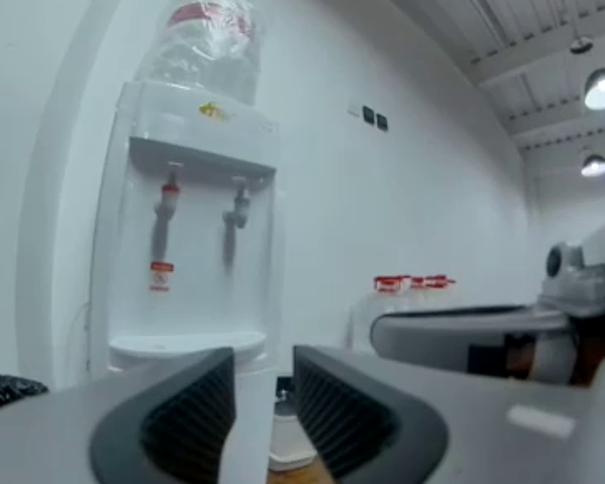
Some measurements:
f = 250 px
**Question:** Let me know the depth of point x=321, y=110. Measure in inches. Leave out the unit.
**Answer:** 42.7

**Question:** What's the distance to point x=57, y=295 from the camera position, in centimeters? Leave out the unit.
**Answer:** 46.7

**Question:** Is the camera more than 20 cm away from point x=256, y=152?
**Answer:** Yes.

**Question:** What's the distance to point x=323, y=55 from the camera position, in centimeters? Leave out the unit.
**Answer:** 113.5

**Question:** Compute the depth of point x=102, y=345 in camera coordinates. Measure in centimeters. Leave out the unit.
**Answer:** 24.5

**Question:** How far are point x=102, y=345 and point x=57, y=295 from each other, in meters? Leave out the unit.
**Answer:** 0.458

